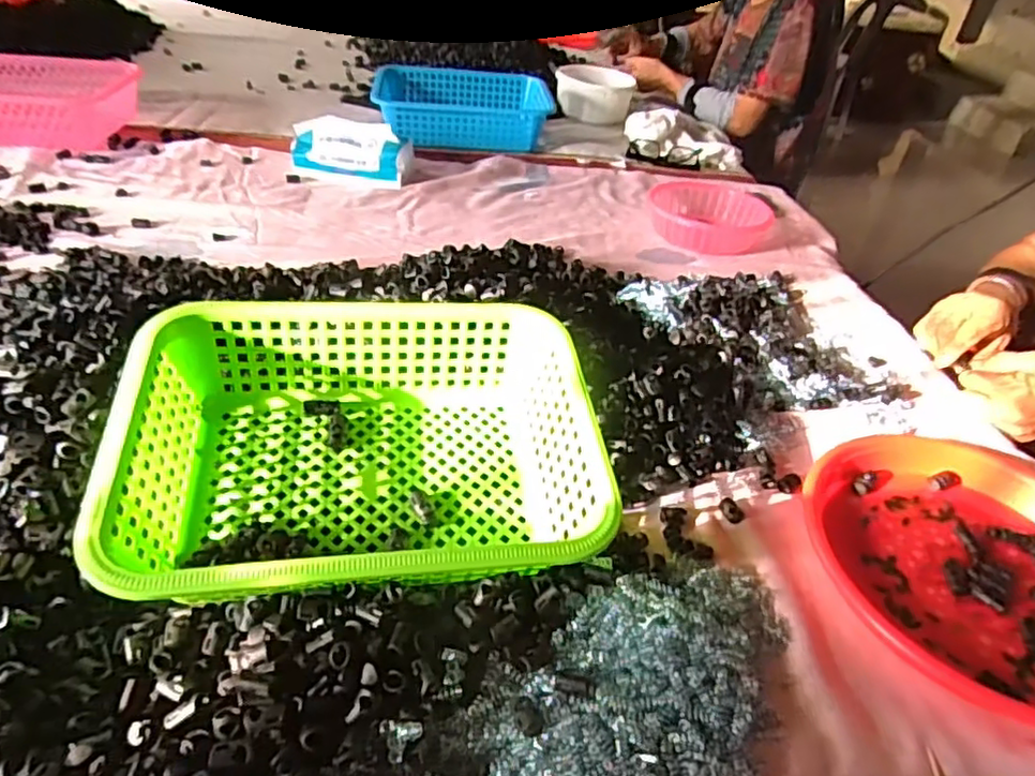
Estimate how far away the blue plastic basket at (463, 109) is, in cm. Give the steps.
Opposite edges: (370, 99), (556, 112)
Physical span ≈ 33.0 cm
Span in the image = √((556 - 370)² + (112 - 99)²) = 186 px
Focal length ≈ 670 px
Depth = focal length × physical span / span in the image = 670 × 33.0 / 186 = 118.9 cm
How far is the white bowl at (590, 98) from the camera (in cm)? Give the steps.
Opposite edges: (556, 89), (636, 89)
Physical span ≈ 16.6 cm
Span in the image = 636 - 556 = 80 px
Depth = focal length × physical span / span in the image = 670 × 16.6 / 80 = 139.0 cm
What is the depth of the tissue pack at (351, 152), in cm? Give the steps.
Opposite edges: (291, 143), (412, 160)
Physical span ≈ 17.8 cm
Span in the image = √((412 - 291)² + (160 - 143)²) = 122 px
Depth = focal length × physical span / span in the image = 670 × 17.8 / 122 = 97.8 cm
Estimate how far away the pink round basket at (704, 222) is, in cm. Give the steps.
Opposite edges: (650, 213), (775, 223)
Physical span ≈ 18.2 cm
Span in the image = √((775 - 650)² + (223 - 213)²) = 125 px
Depth = focal length × physical span / span in the image = 670 × 18.2 / 125 = 97.6 cm
